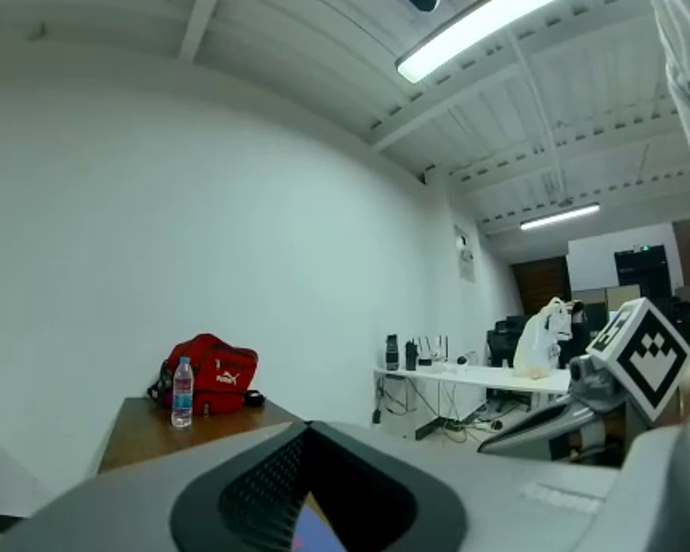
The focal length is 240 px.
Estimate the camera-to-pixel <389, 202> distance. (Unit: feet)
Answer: Approximately 7.1 feet.
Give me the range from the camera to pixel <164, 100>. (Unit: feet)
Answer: Approximately 3.2 feet.
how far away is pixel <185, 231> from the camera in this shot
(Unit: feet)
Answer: Approximately 3.2 feet.
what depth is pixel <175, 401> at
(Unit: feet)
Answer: Approximately 1.8 feet.
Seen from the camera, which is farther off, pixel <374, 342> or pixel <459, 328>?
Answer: Pixel <459, 328>.
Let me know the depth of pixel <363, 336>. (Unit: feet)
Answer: Approximately 5.4 feet.
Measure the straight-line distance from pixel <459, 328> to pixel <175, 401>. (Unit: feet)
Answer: Approximately 7.9 feet.
